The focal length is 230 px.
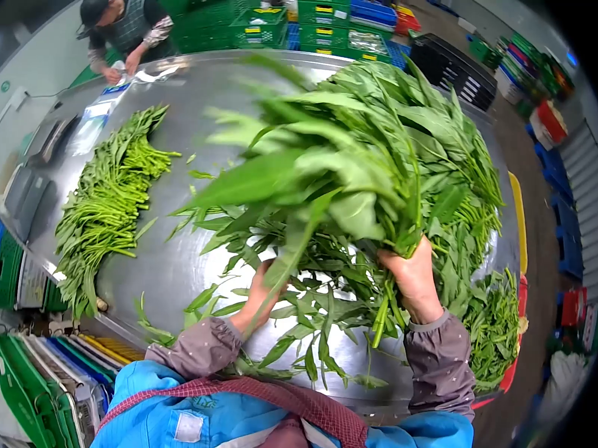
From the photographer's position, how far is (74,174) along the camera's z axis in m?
0.597

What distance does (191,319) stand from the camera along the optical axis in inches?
17.80

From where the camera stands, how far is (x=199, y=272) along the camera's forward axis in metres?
0.491

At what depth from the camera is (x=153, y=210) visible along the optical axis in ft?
1.790

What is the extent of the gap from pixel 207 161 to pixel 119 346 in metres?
1.248

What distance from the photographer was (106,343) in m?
0.846

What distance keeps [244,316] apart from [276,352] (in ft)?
0.525

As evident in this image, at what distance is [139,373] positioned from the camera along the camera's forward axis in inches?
7.16

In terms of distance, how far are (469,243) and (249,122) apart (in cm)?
49.6

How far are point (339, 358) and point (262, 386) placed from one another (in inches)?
9.30

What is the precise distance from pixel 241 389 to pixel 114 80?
133.3 centimetres

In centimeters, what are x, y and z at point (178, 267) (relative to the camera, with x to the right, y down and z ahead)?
(-28.9, 10.5, 49.2)

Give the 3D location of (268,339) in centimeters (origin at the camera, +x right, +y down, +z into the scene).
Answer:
(-6.1, 25.0, 45.0)

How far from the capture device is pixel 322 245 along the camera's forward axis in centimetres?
50.7

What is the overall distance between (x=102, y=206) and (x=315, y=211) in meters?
0.595

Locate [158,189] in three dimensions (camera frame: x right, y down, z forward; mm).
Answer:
(-398, -102, 563)

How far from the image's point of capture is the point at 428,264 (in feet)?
0.837

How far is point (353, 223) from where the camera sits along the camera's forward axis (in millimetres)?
166
